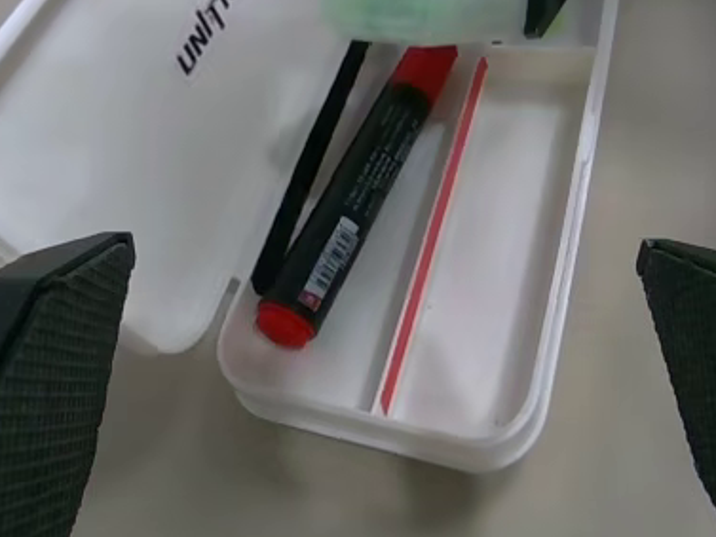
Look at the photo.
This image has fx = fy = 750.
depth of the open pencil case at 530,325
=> 8.0 inches
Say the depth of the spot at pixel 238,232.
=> 8.9 inches
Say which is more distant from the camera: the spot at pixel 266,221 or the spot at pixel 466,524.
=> the spot at pixel 266,221
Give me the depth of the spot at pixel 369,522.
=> 7.4 inches
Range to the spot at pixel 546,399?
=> 7.3 inches
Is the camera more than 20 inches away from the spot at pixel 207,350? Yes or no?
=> no
